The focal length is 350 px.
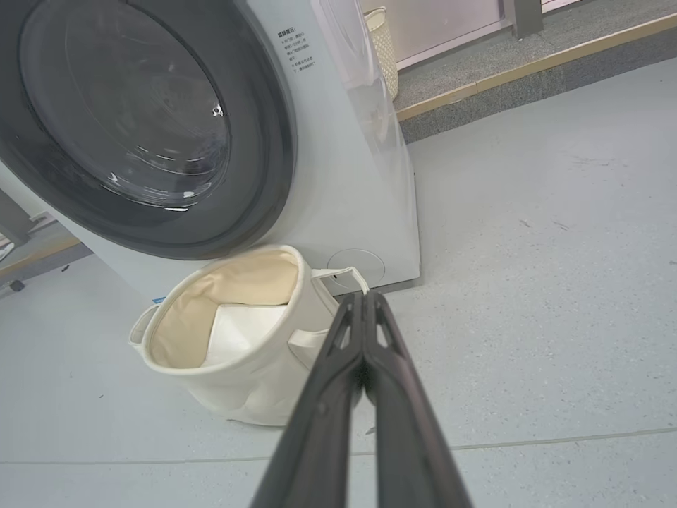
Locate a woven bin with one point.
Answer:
(383, 42)

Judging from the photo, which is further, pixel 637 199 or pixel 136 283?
pixel 136 283

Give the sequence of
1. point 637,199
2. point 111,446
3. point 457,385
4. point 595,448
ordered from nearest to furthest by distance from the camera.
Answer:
point 595,448, point 457,385, point 637,199, point 111,446

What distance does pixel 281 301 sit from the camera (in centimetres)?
70.4

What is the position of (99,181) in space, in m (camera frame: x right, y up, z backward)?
(-0.400, 0.121, -0.601)

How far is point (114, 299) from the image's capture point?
1.253 metres

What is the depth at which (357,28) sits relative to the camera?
0.622 m

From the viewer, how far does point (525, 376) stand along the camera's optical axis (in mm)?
473

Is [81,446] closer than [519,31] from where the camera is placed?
Yes

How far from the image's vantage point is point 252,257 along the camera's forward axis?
0.650 meters

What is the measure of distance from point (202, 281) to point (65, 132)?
0.321 metres

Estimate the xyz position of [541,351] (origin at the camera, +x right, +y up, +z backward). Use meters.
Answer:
(0.298, -0.145, -0.489)

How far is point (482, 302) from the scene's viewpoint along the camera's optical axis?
596mm

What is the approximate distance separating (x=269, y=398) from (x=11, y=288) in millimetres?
2069

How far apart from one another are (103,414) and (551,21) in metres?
1.716

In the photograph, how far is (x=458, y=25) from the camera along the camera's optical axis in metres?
1.170

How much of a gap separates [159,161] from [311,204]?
26.9 cm

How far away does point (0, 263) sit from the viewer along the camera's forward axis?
1942 mm
